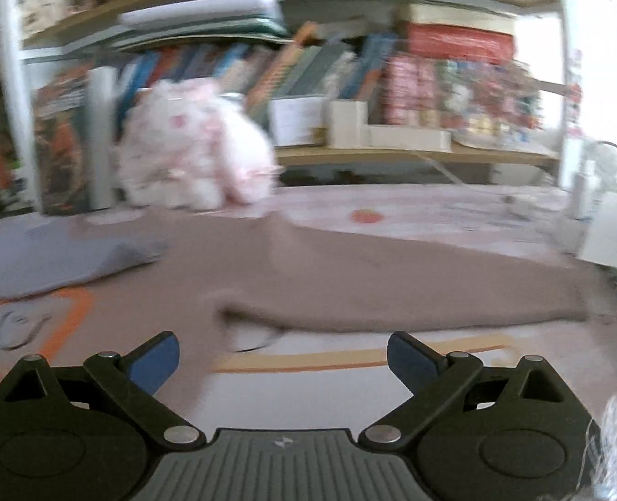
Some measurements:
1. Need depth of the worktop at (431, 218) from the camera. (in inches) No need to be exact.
Approx. 15 inches
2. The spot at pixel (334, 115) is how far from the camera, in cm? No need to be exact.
Approx. 48 centimeters
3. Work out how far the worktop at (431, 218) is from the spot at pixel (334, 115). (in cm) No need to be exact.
Approx. 22 centimeters
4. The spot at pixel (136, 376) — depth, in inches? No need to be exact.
Approx. 3 inches
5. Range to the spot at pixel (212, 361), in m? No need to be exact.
Approx. 0.21 meters
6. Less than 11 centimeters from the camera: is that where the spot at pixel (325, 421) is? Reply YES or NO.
NO
